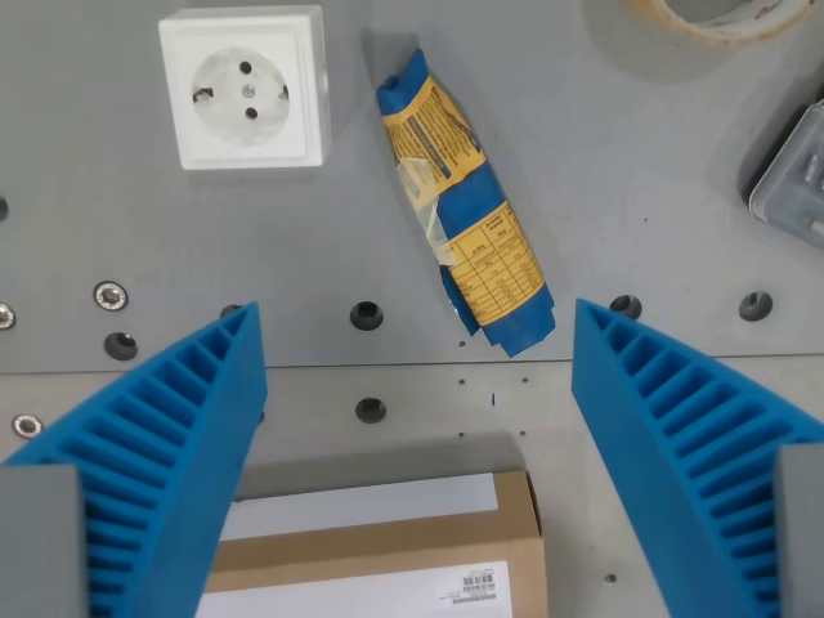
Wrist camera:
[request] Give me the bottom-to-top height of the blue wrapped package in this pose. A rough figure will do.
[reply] about 32 mm
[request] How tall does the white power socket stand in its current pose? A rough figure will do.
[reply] about 49 mm
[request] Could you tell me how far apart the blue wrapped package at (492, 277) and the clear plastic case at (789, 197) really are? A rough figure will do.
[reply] about 145 mm
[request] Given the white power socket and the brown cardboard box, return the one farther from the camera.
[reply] the brown cardboard box
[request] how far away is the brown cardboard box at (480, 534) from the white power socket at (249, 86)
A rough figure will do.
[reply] about 256 mm
